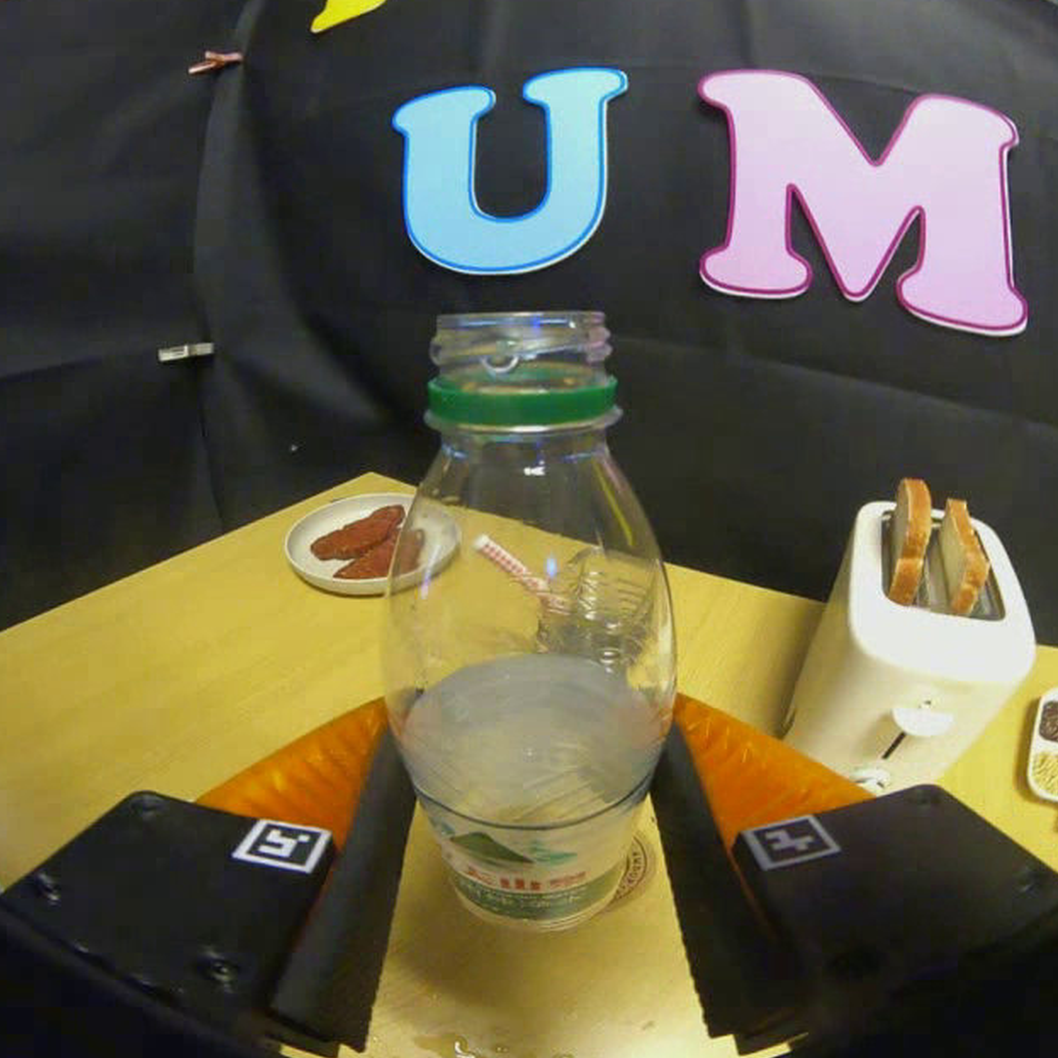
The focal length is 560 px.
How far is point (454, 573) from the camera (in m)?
0.092
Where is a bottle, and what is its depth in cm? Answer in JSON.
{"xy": [527, 639], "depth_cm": 9.0}
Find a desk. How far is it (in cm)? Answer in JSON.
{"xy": [114, 686], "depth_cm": 34.3}
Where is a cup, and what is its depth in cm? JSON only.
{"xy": [608, 612], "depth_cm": 9.3}
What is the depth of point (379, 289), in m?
0.726
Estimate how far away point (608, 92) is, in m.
0.477
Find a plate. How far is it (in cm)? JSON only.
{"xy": [303, 551], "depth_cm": 57.9}
